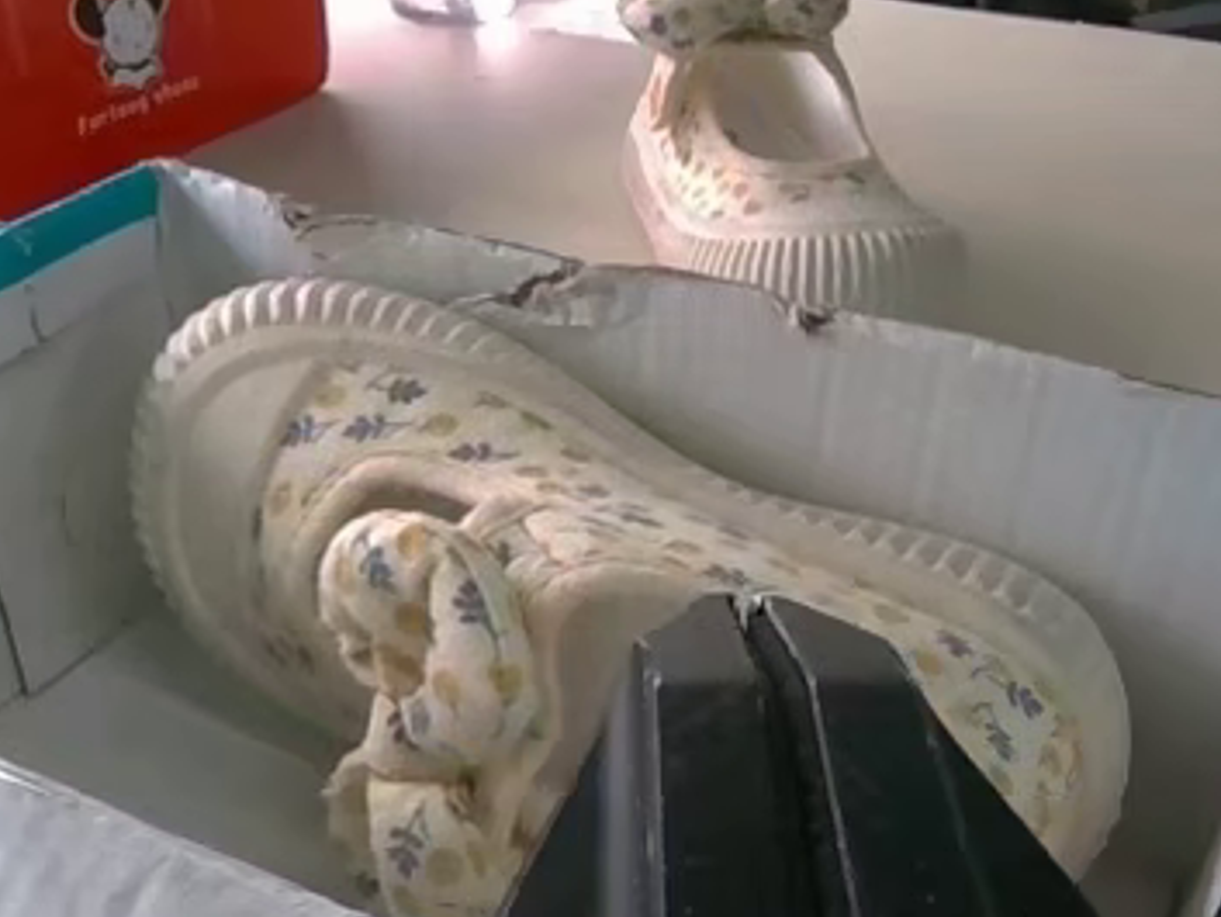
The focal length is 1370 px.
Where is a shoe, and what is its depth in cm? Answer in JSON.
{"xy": [759, 185], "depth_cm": 36.5}
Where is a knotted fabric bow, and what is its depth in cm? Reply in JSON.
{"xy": [683, 1], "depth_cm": 36.6}
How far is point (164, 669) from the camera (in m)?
0.25
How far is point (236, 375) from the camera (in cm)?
22.1
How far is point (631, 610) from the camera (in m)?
0.17
